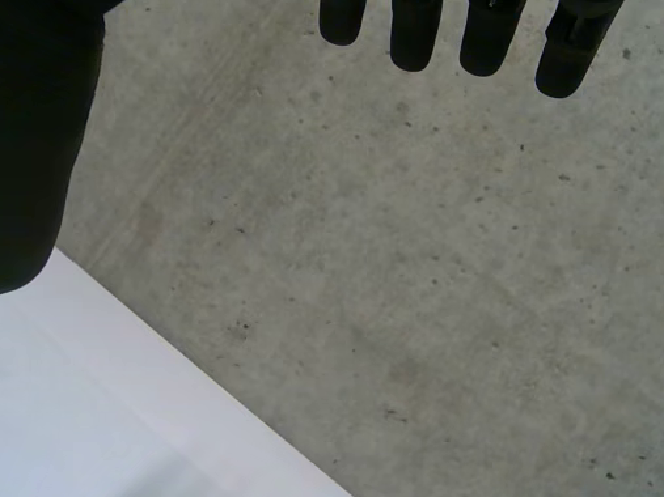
Prompt: Am I right that point (83, 483) is closer to the camera than point (445, 342), or not?
Response: Yes.

Prompt: Estimate how far from the lens point (360, 323) is. Report lengths in cm. Digits only.
Response: 61.7

Prompt: Find the depth of point (447, 458). Report lengths in cm. Digits only.
Response: 60.4

Prompt: From point (83, 483), how far is point (360, 323), in cm? Digits only.
Response: 34.5

